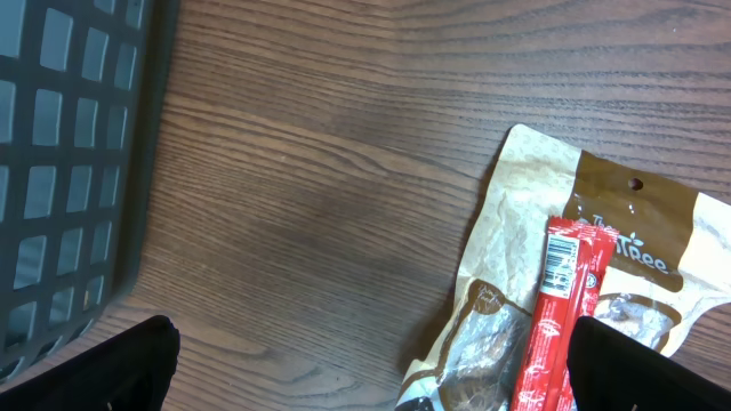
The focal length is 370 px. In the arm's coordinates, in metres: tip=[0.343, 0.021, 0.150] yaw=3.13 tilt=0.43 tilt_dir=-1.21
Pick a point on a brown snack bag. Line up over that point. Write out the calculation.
Brown snack bag: at (666, 284)
Spot straight below the gripper: (404, 243)
Gap right in the image ≈ 0.148 m
Gap up in the image ≈ -0.015 m
Image right, in the arm's axes = (cos(yaw), sin(yaw)) = (cos(3.13), sin(3.13)) = (-1.000, 0.012)
Image up, in the arm's axes = (-sin(yaw), cos(yaw)) = (-0.012, -1.000)
Move = gap right × image right + gap up × image up = 0.148 × (-1.000, 0.012) + (-0.015) × (-0.012, -1.000) = (-0.148, 0.017) m
New position = tip + move = (0.343, 0.021) + (-0.148, 0.017) = (0.195, 0.038) m
Length of the move = √((-0.148)² + 0.017²) = 0.149 m
Already lined up (within 0.02 m)? 0.149 ≥ 0.02, so no
